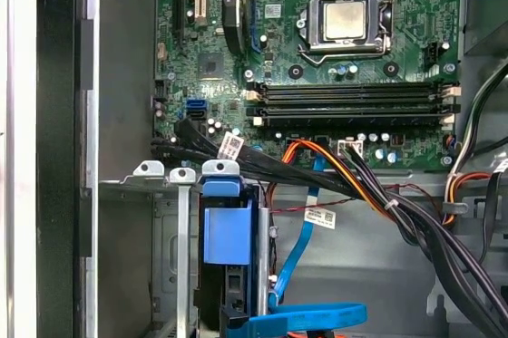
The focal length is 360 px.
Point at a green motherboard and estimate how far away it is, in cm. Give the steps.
Location: (196, 63)
Endpoints: (155, 77), (456, 82)
Apparent size = √((456 − 155)² + (82 − 77)²) = 301 px
Physical size ≈ 24.3 cm
Depth = focal length × physical size / apparent size = 360 × 24.3 / 301 = 29.1 cm
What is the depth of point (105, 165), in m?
0.20
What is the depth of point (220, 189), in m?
0.17
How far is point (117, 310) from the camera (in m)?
0.24
